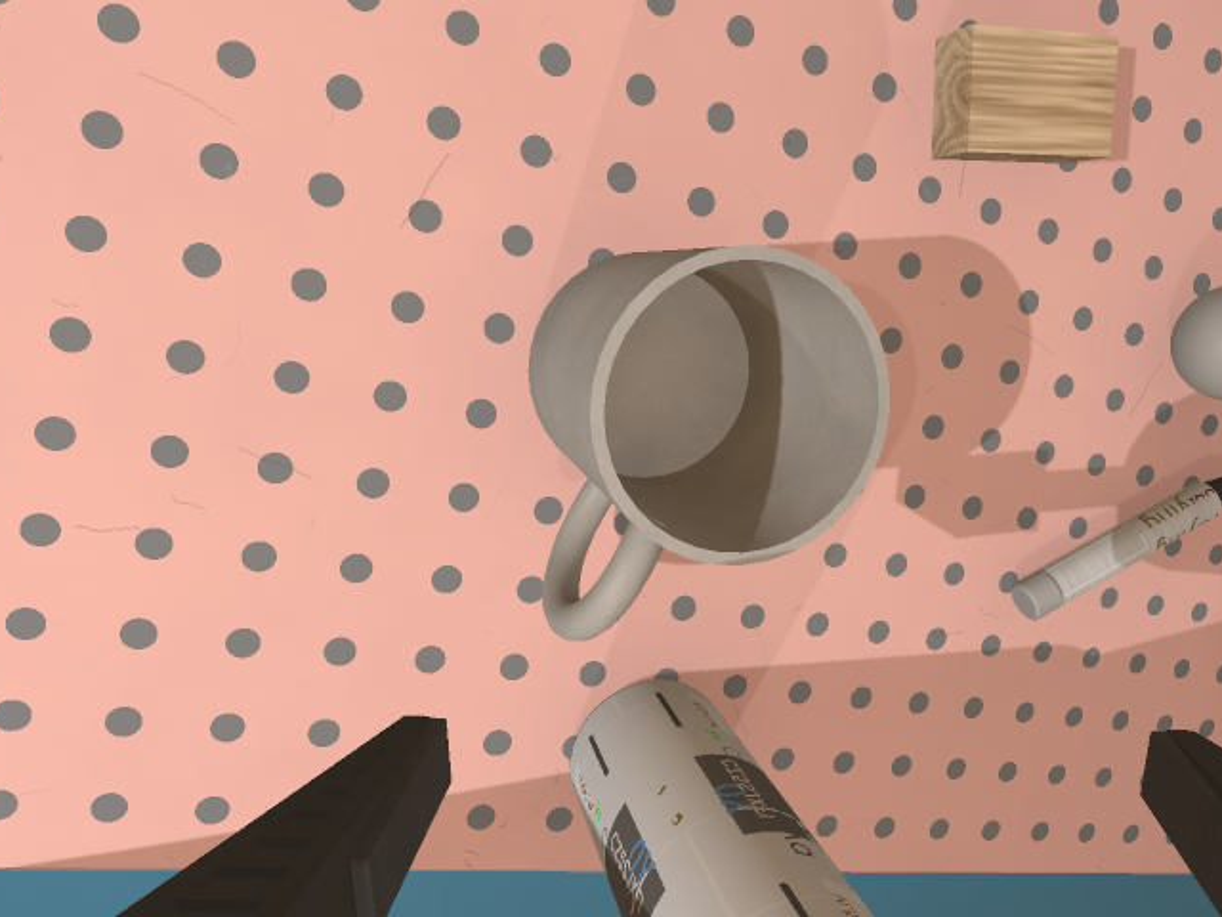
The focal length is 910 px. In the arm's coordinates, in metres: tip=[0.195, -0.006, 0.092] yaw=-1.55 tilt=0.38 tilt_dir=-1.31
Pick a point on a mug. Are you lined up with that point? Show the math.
Mug: pixel (703, 413)
Spot straight below the gripper: (644, 578)
Gap right in the image: about 0.040 m
Gap up in the image: about 0.027 m
Image right, in the arm's axes = (cos(yaw), sin(yaw)) = (cos(-1.55), sin(-1.55)) = (0.021, -1.000)
Image up, in the arm's axes = (-sin(yaw), cos(yaw)) = (1.000, 0.021)
Move = gap right * image right + gap up * image up = 0.040 * (0.021, -1.000) + 0.027 * (1.000, 0.021) = (0.028, -0.039) m
Goal = tip + move = (0.195, -0.006) + (0.028, -0.039) = (0.223, -0.045) m
Distance to move = sqrt(0.028^2 + (-0.039)^2) = 0.048 m
Lined up (within 0.02 m)? 0.048 >= 0.02, so no
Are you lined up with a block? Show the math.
Block: pixel (1024, 94)
Spot straight below the gripper: (644, 578)
Gap right in the image: about 0.140 m
Gap up in the image: about 0.127 m
Image right, in the arm's axes = (cos(yaw), sin(yaw)) = (cos(-1.55), sin(-1.55)) = (0.021, -1.000)
Image up, in the arm's axes = (-sin(yaw), cos(yaw)) = (1.000, 0.021)
Move = gap right * image right + gap up * image up = 0.140 * (0.021, -1.000) + 0.127 * (1.000, 0.021) = (0.130, -0.137) m
Goal = tip + move = (0.195, -0.006) + (0.130, -0.137) = (0.325, -0.143) m
Distance to move = sqrt(0.130^2 + (-0.137)^2) = 0.189 m
Lined up (within 0.02 m)? 0.189 >= 0.02, so no
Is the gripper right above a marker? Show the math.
Marker: pixel (1125, 545)
Spot straight below the gripper: (644, 578)
Gap right in the image: about 0.205 m
Gap up in the image: about -0.029 m (as if seen from straight overhead; perspective puts the point's pixel above the landing spot)
Image right, in the arm's axes = (cos(yaw), sin(yaw)) = (cos(-1.55), sin(-1.55)) = (0.021, -1.000)
Image up, in the arm's axes = (-sin(yaw), cos(yaw)) = (1.000, 0.021)
Move = gap right * image right + gap up * image up = 0.205 * (0.021, -1.000) + (-0.029) * (1.000, 0.021) = (-0.025, -0.206) m
Goal = tip + move = (0.195, -0.006) + (-0.025, -0.206) = (0.170, -0.212) m
Distance to move = sqrt((-0.025)^2 + (-0.206)^2) = 0.208 m
Lined up (within 0.02 m)? 0.208 >= 0.02, so no
